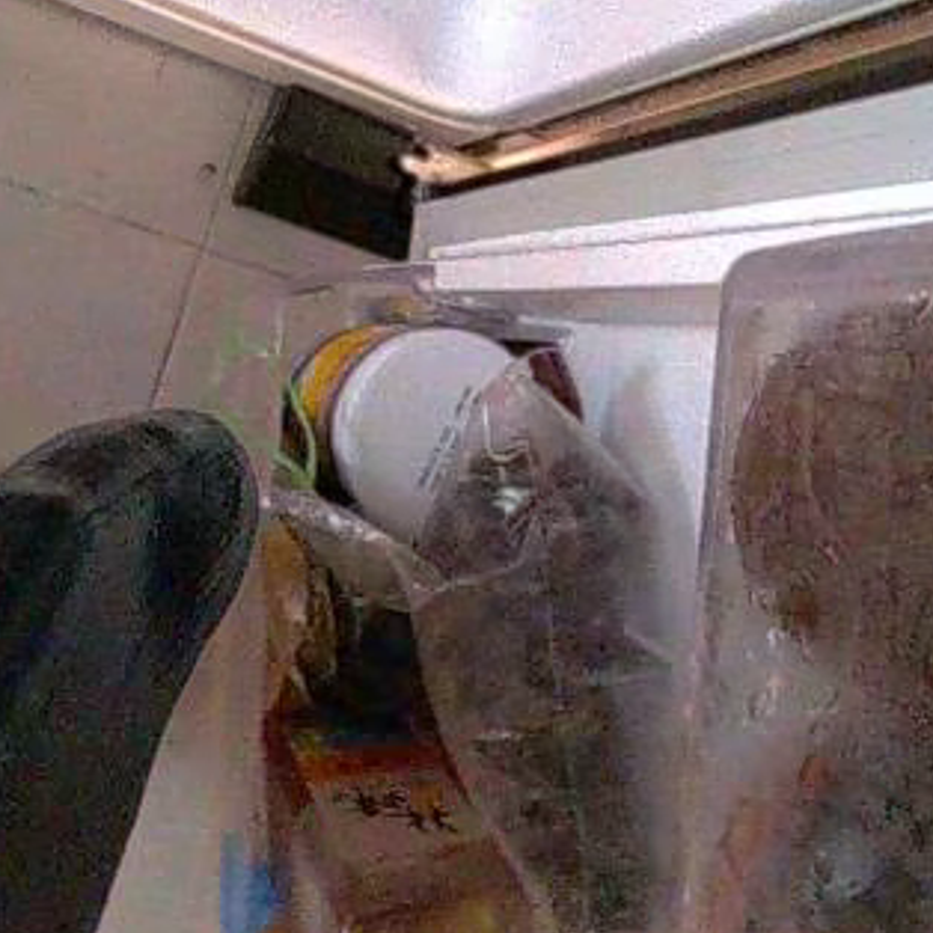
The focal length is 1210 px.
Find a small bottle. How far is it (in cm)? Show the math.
Position in the image: (408, 916)
Opposite edges: (289, 904), (513, 878)
Span in pixels = √((513 − 289)² + (904 − 878)²) = 226 px
Physical span ≈ 6.8 cm
Depth = focal length × physical span / span in pixels = 1210 × 6.8 / 226 = 36.4 cm
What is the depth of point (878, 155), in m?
0.236
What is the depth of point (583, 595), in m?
0.378
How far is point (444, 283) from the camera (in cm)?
48.0
